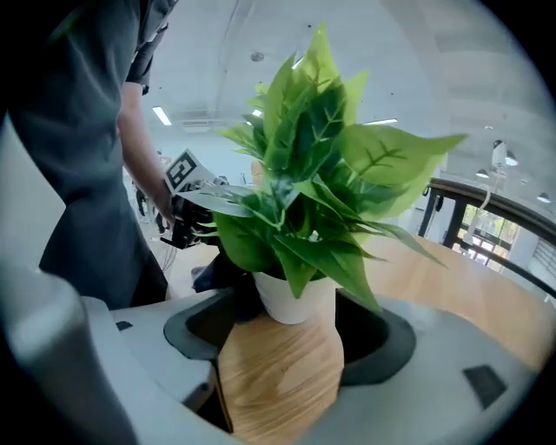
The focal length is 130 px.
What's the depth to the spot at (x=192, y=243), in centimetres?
I'd say 20.2 cm.
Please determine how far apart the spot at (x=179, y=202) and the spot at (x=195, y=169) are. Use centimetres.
roughly 5.7 cm
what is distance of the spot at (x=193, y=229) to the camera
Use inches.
Looks like 7.7 in.
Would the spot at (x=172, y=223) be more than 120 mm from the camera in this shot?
yes
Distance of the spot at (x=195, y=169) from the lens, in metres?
Looks like 0.174 m.
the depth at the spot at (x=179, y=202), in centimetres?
Somewhere near 17.1 cm.
